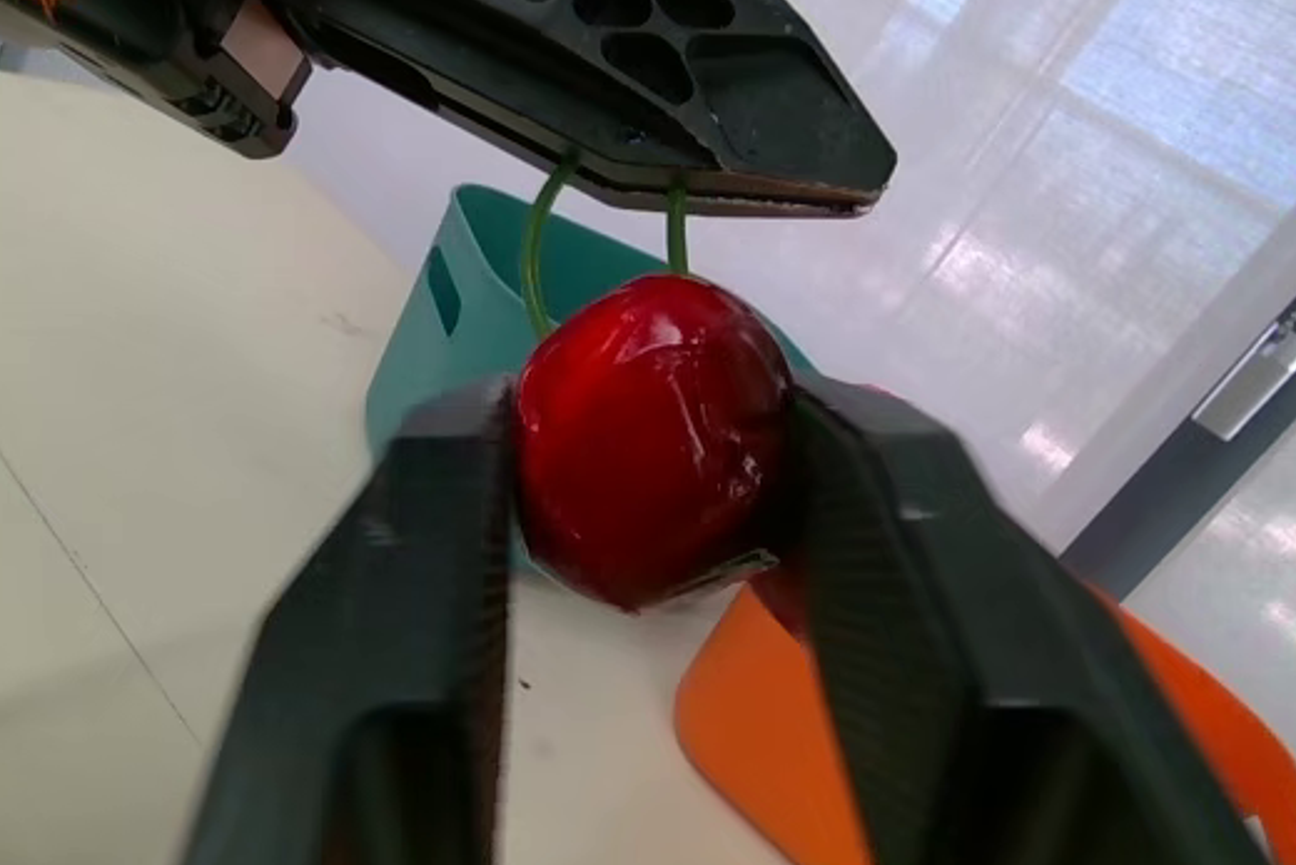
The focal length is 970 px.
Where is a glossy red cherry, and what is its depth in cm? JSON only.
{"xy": [649, 380], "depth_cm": 8.6}
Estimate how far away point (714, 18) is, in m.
0.106
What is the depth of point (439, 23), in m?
0.109
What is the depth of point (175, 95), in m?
0.119
